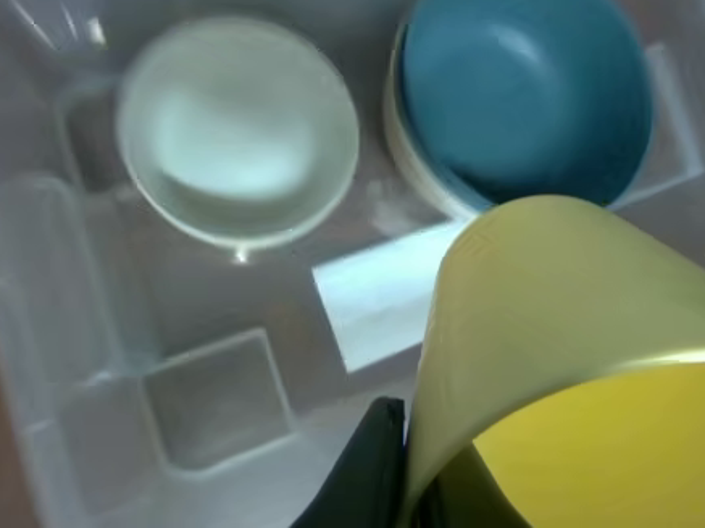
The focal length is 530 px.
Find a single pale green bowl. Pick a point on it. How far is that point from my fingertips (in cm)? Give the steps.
Where the fingertips would meet: at (393, 423), depth ≈ 9.5 cm
Single pale green bowl: at (237, 128), depth ≈ 31.5 cm
Forward = object depth − fingertip depth = 31.5 − 9.5 = 22.0 cm
Right of the fingertips ≈ -9.6 cm
Down from the fingertips ≈ -10.0 cm
Distance = √(forward² + right² + down²) = √(22.0² + (-9.6)² + (-10.0)²) = 26.0 cm
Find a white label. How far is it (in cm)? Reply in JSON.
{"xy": [383, 297], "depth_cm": 35.6}
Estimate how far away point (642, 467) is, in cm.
12.4
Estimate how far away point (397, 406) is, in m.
0.090
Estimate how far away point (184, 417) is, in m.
0.308
